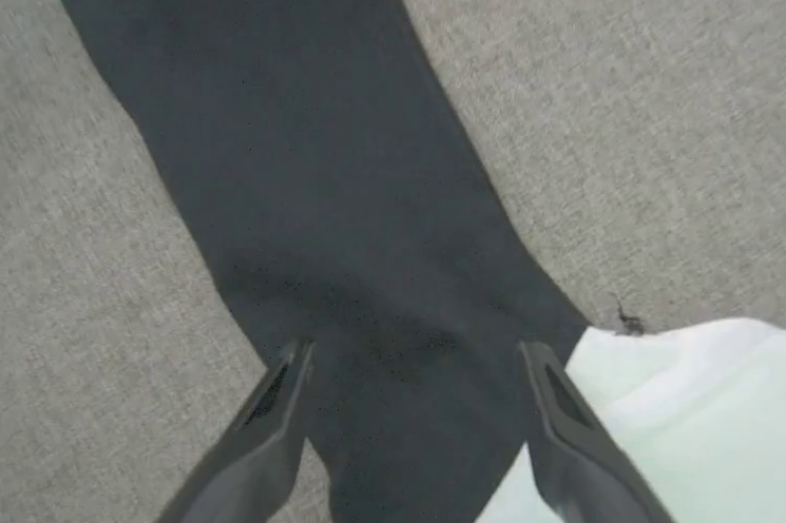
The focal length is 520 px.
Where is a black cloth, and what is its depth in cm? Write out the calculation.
Location: (238, 14)
Endpoints: (215, 282), (478, 160)
Size in the image = √((478 - 215)² + (282 - 160)²) = 290 px
Real size ≈ 7.0 cm
Depth = focal length · real size / size in the image = 520 · 7.0 / 290 = 12.6 cm
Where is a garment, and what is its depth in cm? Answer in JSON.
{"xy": [760, 430], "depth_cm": 11.5}
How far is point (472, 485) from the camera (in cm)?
11.7
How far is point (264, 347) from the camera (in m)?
0.124
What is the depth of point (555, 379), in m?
0.095
